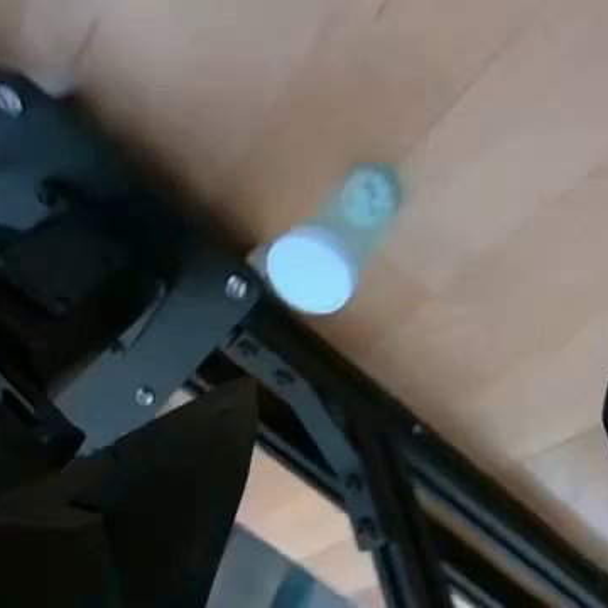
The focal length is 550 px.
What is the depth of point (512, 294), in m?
0.216
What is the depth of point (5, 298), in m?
0.182
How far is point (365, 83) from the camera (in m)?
0.185
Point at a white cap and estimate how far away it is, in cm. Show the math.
Position in the image: (313, 269)
Edge pixels: (286, 233), (337, 309)
Apparent size = sqrt((337 - 286)^2 + (309 - 233)^2) = 92 px
Actual size: about 2.7 cm
Depth = focal length * actual size / apparent size = 550 * 2.7 / 92 = 16.1 cm
